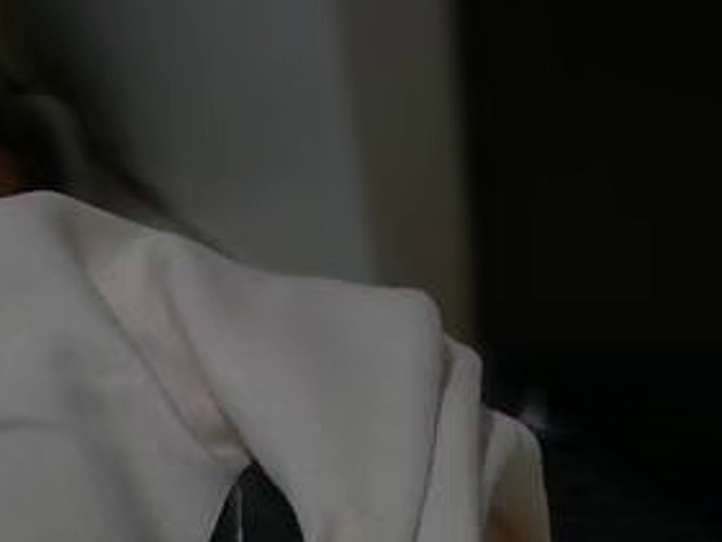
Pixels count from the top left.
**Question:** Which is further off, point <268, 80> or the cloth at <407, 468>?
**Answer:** Point <268, 80>.

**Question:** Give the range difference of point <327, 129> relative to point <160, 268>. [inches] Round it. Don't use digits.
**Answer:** Thirty-two inches.

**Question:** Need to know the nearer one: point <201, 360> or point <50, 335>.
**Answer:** Point <201, 360>.

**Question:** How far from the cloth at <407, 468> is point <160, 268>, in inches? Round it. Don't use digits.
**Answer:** Two inches.

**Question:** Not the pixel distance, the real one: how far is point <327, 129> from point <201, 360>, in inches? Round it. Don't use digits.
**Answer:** Thirty-three inches.

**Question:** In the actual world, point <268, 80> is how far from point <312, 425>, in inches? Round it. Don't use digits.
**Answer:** Thirty-six inches.

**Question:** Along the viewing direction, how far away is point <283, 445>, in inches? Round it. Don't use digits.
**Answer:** Four inches.

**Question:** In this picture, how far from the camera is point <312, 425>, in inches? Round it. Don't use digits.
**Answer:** Four inches.

